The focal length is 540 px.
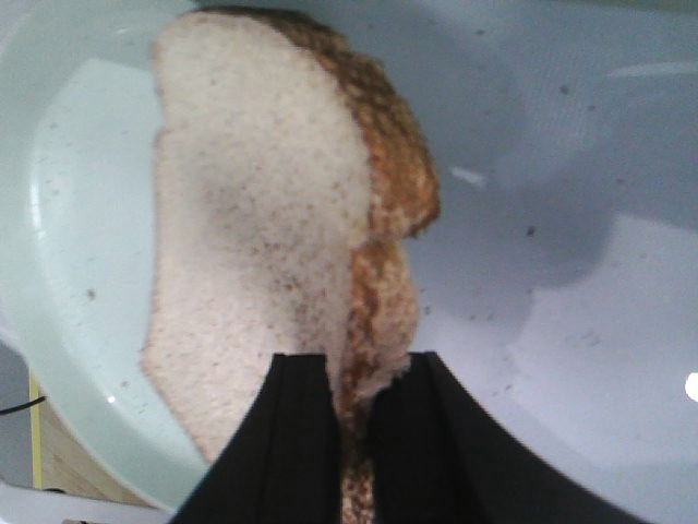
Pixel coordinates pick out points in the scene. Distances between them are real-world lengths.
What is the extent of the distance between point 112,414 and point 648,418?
208 mm

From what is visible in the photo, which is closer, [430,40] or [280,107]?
[280,107]

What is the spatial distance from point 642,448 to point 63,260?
225 millimetres

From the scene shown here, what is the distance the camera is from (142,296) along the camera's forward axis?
0.700ft

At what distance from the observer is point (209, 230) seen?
6.06 inches

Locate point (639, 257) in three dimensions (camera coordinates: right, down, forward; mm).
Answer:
(67, 2, 124)

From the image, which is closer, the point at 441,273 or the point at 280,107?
the point at 280,107

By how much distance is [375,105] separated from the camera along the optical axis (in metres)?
0.100

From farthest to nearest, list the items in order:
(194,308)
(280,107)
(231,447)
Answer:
(194,308), (280,107), (231,447)

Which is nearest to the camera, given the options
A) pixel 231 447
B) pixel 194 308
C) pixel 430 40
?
pixel 231 447

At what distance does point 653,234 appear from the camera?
0.398ft

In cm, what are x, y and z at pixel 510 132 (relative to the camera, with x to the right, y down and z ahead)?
(4.0, -2.8, 13.2)

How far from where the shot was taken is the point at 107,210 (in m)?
0.212

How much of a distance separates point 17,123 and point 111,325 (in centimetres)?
8.9

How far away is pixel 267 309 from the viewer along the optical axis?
0.142 metres

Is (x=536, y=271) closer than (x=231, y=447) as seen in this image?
No

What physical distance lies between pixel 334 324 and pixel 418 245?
0.051 metres

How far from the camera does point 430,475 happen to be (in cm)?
8.1

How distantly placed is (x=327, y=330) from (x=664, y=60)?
0.296ft

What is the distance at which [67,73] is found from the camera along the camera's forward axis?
203 millimetres

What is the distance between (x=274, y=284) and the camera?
0.448 ft

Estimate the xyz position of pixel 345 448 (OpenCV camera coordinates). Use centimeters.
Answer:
(0.0, 3.5, 9.6)

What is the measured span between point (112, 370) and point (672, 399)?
210 millimetres
